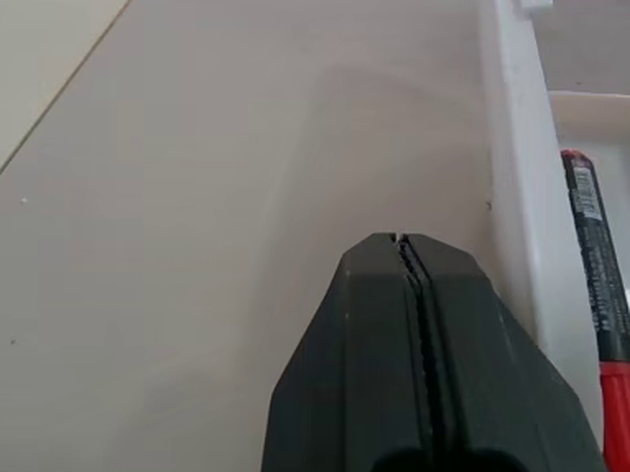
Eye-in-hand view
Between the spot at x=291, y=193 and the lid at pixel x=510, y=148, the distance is 12.2 cm.
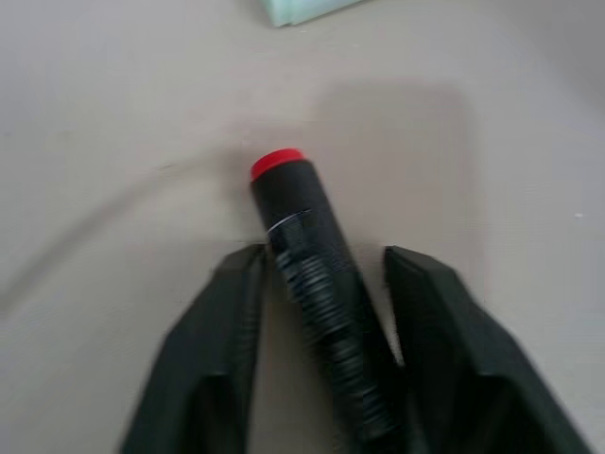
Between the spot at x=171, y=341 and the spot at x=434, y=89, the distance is 10.7 cm.
